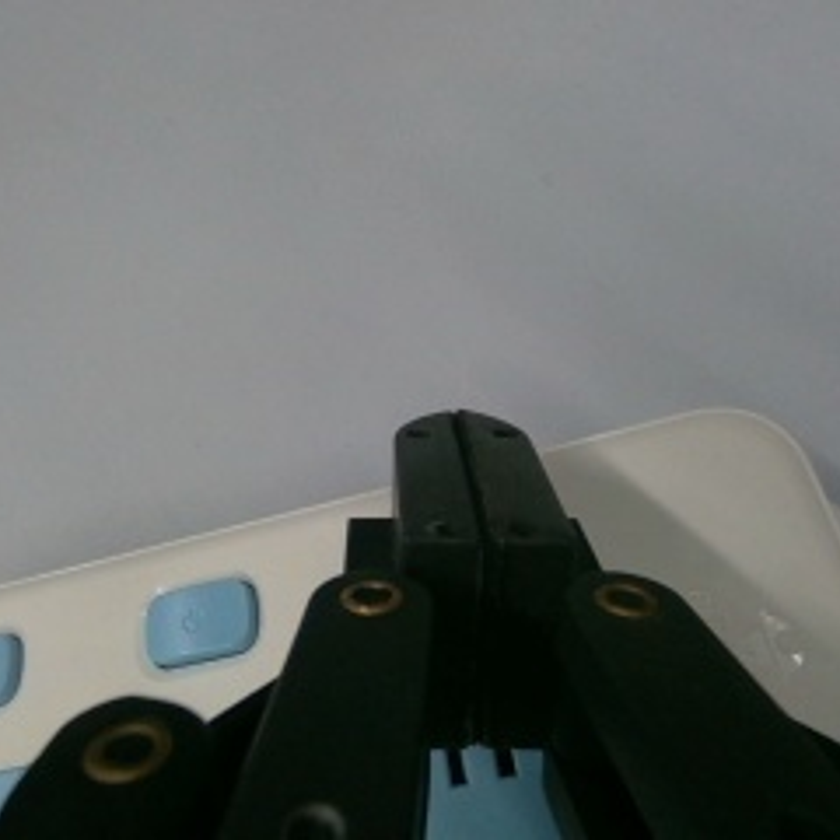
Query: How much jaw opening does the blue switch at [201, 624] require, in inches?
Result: It's about 0.4 inches across.
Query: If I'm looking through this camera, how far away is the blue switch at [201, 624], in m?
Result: Maybe 0.116 metres.
